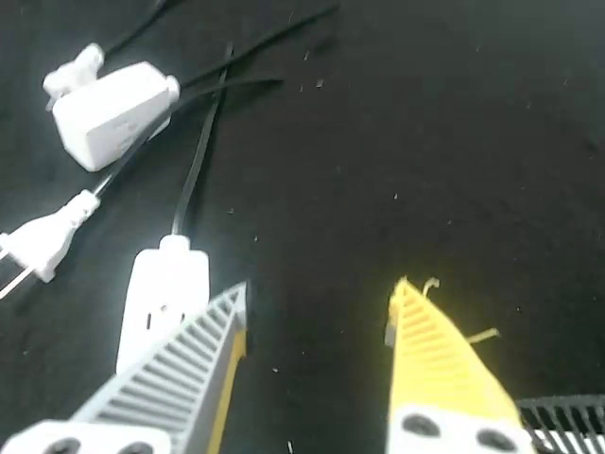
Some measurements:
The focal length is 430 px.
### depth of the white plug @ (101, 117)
I'd estimate 18.6 centimeters.

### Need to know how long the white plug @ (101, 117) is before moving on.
It measures roughly 5.9 centimeters.

